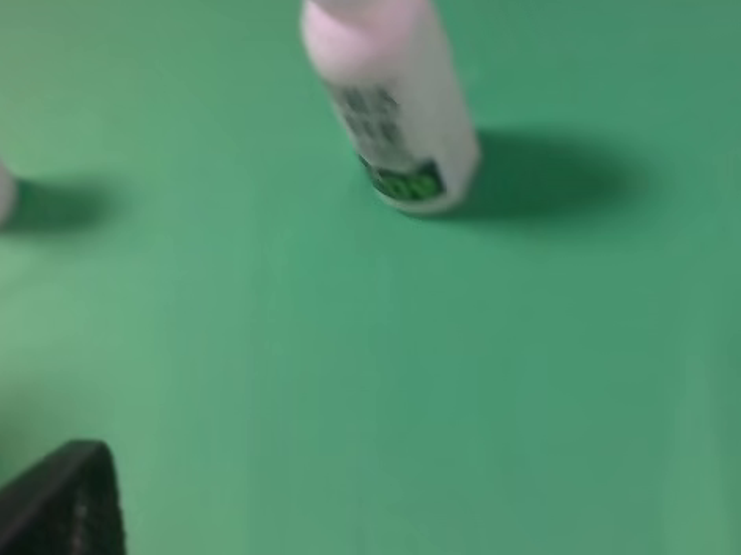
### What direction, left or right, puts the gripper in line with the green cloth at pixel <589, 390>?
right

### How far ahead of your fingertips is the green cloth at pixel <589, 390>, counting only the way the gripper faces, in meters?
0.249

